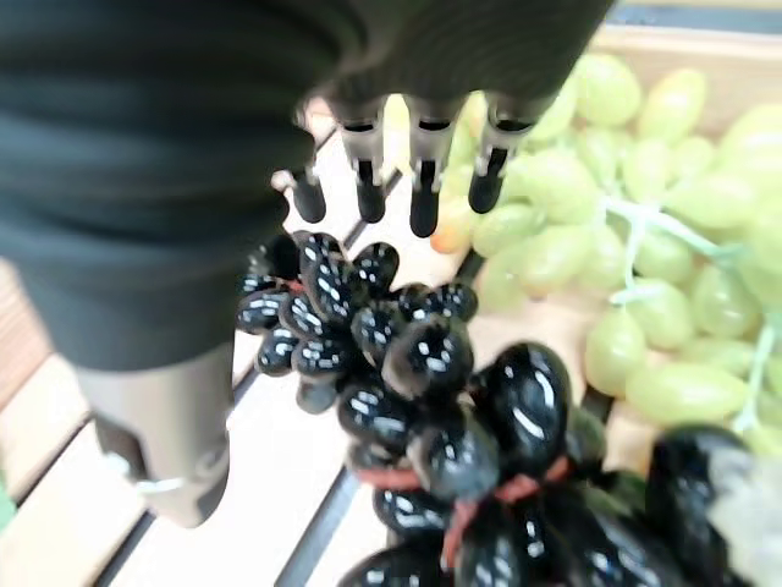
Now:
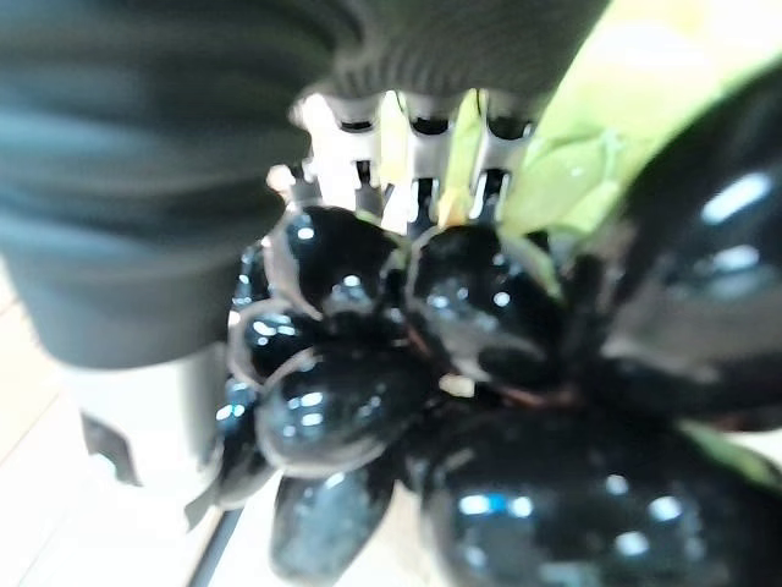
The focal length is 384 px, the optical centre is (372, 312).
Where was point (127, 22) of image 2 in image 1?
on the gripper
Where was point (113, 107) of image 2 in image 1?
on the gripper
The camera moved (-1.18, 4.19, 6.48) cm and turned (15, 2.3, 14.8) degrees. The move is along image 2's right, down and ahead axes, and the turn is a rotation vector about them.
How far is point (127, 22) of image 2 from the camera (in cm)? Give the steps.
Same point in image 1: it moves with the camera, so can't triangulate
Estimated depth ~ 3.4 cm
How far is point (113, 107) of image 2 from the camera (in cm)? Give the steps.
Same point in image 1: it moves with the camera, so can't triangulate
Estimated depth ~ 3.8 cm
